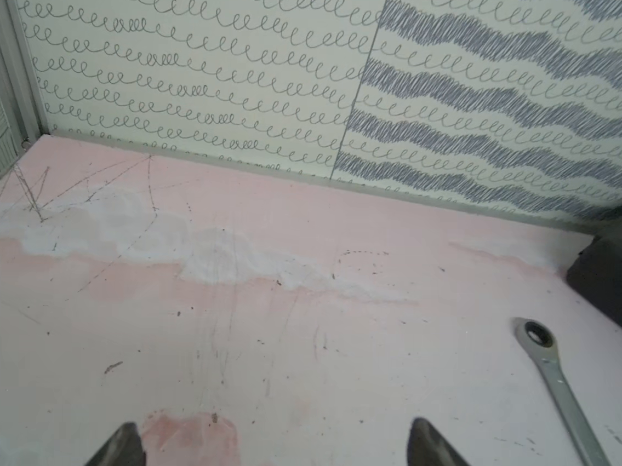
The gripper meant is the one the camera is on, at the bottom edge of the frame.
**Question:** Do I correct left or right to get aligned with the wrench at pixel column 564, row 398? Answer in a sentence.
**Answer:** Horizontally, the wrench at pixel column 564, row 398 is offset from the gripper to the right.

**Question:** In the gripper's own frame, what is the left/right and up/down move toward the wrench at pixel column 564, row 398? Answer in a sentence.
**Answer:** It's 243 mm right and 165 mm down in the gripper's frame.

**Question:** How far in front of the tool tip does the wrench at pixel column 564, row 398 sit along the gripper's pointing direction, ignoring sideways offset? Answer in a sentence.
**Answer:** Depth-wise, along the approach, the wrench at pixel column 564, row 398 lies in front of the fingers by 153 mm.

